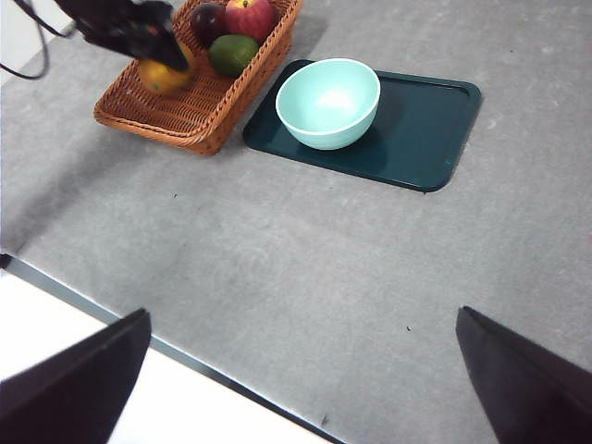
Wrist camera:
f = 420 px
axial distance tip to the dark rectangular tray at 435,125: 39 cm
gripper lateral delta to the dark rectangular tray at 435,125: right by 15 cm
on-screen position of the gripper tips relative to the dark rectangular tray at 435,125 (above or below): below
